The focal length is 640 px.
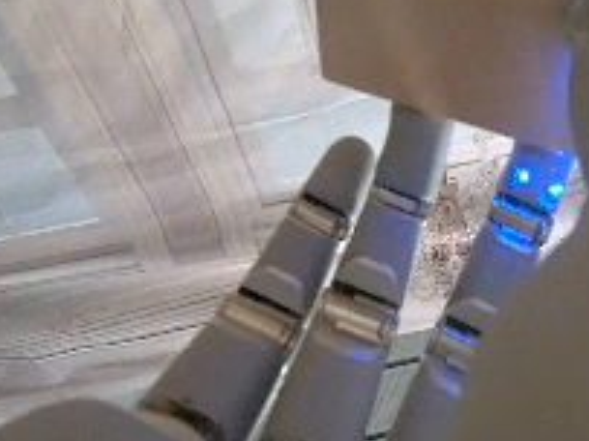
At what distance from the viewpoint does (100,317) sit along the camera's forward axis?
0.848 meters

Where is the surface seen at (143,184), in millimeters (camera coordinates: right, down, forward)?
(-143, -28, 734)

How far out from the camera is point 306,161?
2.322 ft

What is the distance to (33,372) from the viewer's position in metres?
0.916

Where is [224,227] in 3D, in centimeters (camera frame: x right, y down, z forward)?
(-6.9, 1.1, 76.3)

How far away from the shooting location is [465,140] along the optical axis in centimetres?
68.7

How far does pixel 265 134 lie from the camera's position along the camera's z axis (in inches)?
27.24

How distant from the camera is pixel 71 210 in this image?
0.758m

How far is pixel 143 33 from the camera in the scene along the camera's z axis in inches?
25.20

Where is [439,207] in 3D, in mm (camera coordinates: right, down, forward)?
(165, -15, 728)

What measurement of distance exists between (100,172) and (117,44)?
132 mm

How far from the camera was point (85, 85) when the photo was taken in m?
0.671

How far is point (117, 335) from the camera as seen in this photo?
86.5 cm
